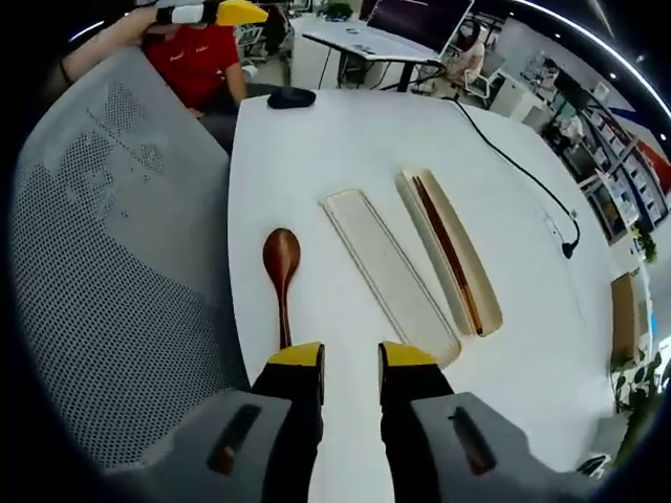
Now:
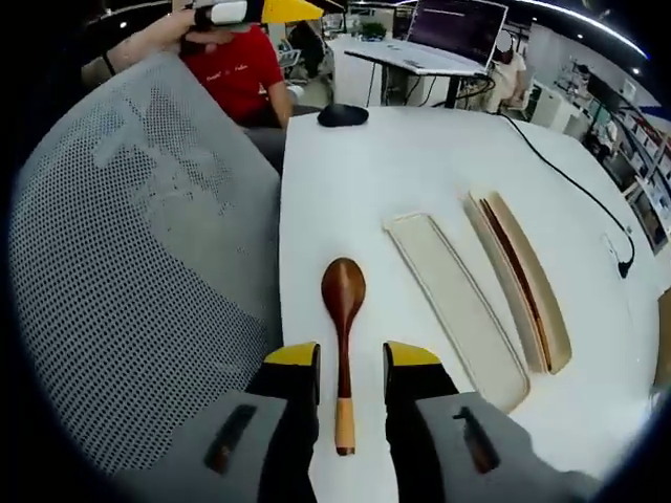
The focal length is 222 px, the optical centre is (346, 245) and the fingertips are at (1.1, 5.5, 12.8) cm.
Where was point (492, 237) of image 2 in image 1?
[419, 210]
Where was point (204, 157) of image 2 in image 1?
[158, 143]
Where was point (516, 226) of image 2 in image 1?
[445, 202]
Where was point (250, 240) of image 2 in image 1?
[197, 219]
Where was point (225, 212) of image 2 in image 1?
[177, 192]
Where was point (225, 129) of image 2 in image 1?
[180, 116]
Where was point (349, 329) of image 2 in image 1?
[286, 291]
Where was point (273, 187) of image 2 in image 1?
[222, 167]
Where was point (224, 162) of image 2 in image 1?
[176, 147]
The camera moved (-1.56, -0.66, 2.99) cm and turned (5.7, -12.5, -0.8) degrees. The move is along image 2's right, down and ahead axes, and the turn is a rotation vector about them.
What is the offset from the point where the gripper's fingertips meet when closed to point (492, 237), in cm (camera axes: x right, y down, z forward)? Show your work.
Match in image 1: (419, 210)
Lens distortion: too large to triangulate
Depth ≈ 21.2 cm
Right of the camera ≈ 16.4 cm
Down from the camera ≈ -0.9 cm
From the fingertips = (right, down, depth) - fingertips = (16.4, -0.9, 21.2) - (1.1, 5.5, 12.8) = (15.3, -6.4, 8.4) cm
Between the fingers? no
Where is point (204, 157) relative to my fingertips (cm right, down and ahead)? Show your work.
Match in image 1: (158, 143)
Lens distortion: too large to triangulate
Depth ≈ 17.2 cm
Right of the camera ≈ -13.8 cm
Down from the camera ≈ -8.6 cm
From the fingertips = (right, down, depth) - fingertips = (-13.8, -8.6, 17.2) - (1.1, 5.5, 12.8) = (-14.9, -14.1, 4.4) cm
Between the fingers? no
